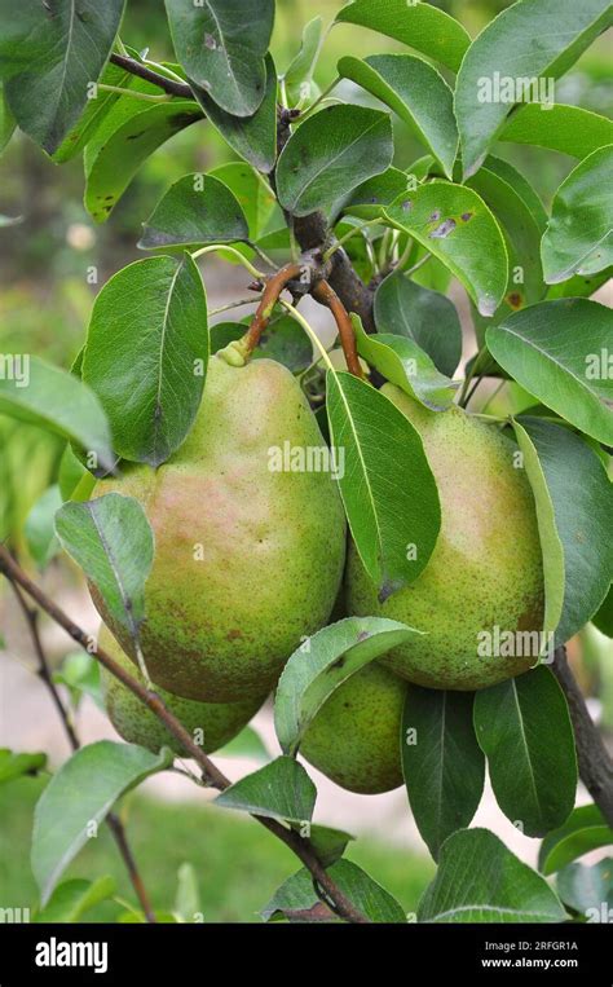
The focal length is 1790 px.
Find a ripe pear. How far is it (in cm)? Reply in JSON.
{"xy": [237, 538], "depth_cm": 51.0}
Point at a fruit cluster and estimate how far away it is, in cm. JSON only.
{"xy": [301, 578], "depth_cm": 51.9}
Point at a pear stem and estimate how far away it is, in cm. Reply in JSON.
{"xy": [342, 325], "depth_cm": 53.1}
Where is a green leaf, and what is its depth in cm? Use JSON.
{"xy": [382, 483], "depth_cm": 51.2}
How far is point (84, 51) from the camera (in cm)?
48.4
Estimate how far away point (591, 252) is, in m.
0.505
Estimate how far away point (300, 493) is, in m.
0.522
